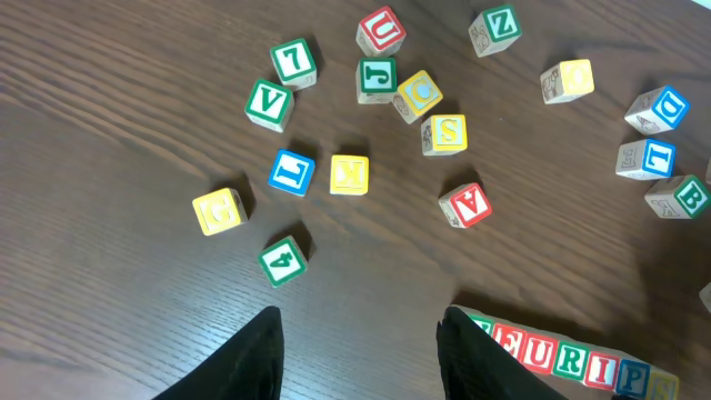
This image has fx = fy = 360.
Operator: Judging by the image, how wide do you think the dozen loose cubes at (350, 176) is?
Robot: 31 mm
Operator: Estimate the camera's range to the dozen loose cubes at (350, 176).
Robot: 293 mm
